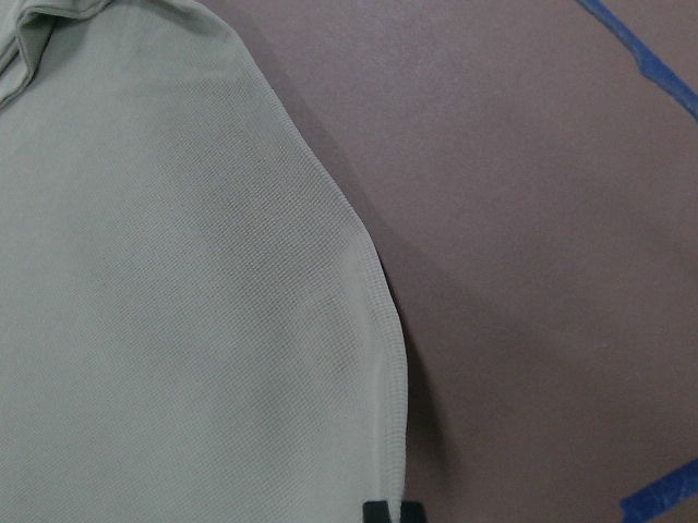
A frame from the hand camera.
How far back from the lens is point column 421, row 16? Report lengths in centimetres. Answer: Around 26.2cm.
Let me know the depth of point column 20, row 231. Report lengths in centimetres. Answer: Close to 32.3cm.
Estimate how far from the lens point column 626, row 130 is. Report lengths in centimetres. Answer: Depth: 21.9cm.
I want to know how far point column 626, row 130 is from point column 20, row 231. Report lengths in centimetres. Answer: Estimated: 35.0cm.
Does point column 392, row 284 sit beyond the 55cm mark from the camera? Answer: no
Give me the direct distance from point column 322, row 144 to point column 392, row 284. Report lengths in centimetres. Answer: About 8.5cm apart.
